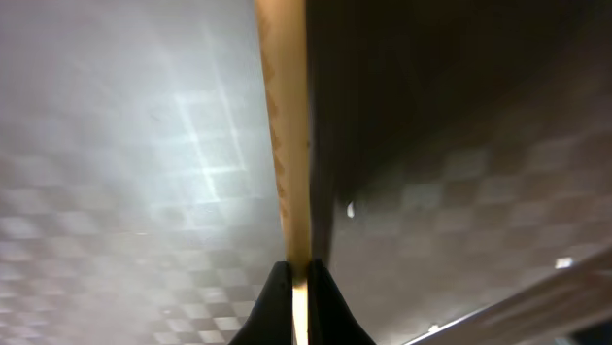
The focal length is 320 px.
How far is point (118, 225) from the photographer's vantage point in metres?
0.12

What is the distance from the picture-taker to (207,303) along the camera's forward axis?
14.6 cm

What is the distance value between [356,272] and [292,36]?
9.5 centimetres

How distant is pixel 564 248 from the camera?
121 mm

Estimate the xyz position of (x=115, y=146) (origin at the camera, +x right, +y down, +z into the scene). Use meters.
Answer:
(-0.060, -0.008, 0.098)

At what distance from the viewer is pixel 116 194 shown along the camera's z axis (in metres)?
0.11

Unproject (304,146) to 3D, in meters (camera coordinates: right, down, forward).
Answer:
(0.000, -0.008, 0.091)

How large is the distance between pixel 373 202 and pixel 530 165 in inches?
1.97

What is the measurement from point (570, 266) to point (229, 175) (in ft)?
0.45

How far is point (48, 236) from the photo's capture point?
122mm

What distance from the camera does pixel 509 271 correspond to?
129 millimetres

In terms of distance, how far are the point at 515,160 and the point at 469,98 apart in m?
0.03

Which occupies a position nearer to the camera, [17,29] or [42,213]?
[17,29]

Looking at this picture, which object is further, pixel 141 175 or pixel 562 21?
pixel 141 175

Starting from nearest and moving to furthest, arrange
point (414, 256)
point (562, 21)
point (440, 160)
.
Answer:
point (562, 21)
point (440, 160)
point (414, 256)

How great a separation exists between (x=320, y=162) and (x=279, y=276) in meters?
0.04

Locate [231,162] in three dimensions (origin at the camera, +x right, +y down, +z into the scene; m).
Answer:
(-0.024, -0.003, 0.100)

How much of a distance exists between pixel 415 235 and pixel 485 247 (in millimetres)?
29

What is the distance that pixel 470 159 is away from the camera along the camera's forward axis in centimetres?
9.8

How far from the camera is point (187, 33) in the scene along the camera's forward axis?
0.08m

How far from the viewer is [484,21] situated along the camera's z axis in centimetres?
7.5

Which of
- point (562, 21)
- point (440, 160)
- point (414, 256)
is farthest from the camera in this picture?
point (414, 256)
